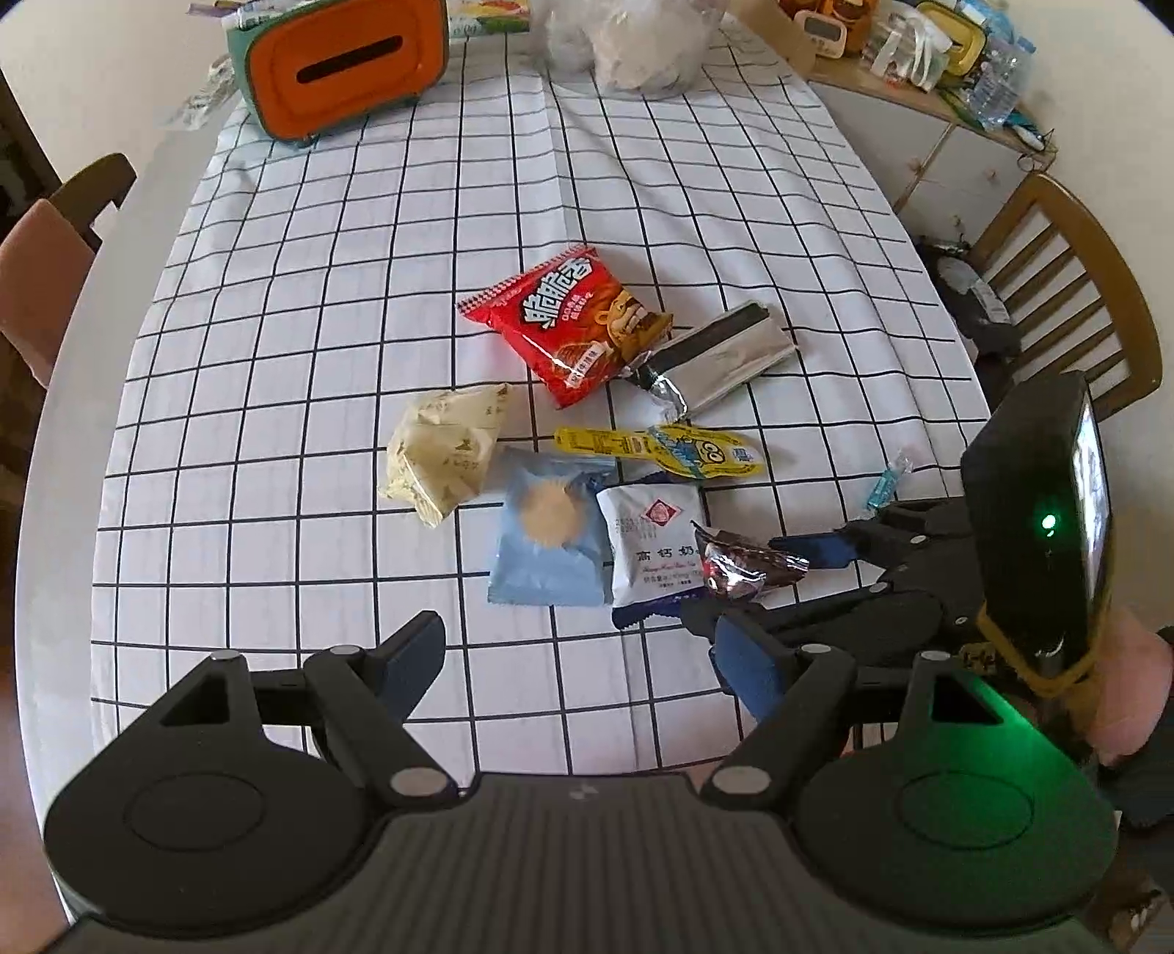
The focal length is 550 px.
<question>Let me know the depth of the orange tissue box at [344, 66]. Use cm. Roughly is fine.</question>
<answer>Close to 34 centimeters.</answer>
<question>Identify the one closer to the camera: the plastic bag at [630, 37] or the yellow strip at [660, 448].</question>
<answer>It looks like the yellow strip is nearer.</answer>
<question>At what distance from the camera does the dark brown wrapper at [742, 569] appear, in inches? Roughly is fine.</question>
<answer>It's about 10 inches away.</answer>
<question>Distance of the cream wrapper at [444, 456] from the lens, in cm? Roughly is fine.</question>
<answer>It's roughly 26 centimeters from the lens.</answer>
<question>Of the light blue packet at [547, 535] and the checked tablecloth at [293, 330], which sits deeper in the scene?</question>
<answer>The checked tablecloth is deeper.</answer>
